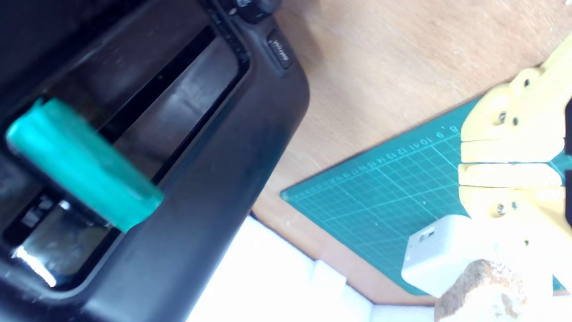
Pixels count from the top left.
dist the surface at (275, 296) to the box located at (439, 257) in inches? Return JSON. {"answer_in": 13.2}
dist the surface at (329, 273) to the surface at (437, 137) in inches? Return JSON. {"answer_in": 16.9}
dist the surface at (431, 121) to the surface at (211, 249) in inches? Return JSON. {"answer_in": 9.1}
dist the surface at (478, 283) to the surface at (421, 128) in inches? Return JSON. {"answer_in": 6.5}
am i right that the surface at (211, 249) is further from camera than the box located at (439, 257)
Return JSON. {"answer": false}
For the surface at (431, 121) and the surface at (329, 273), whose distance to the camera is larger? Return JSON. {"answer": "surface at (329, 273)"}
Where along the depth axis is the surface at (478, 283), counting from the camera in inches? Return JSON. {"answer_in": 12.9}
